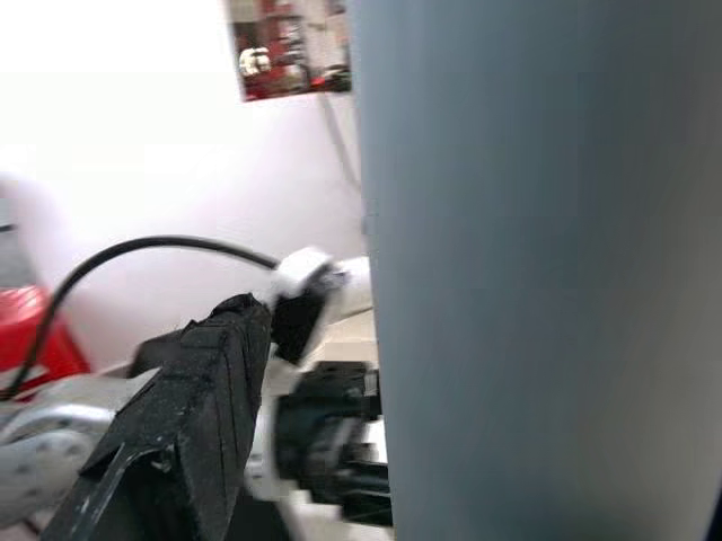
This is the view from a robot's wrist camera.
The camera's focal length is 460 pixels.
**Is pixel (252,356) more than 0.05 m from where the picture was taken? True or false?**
true

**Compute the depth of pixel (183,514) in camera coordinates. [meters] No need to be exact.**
approx. 0.06 m

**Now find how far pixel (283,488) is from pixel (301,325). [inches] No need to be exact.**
approx. 3 in

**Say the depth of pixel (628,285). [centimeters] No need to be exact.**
approx. 4 cm

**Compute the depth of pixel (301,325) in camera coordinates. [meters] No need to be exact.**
approx. 0.22 m

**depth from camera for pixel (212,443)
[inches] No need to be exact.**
approx. 3 in

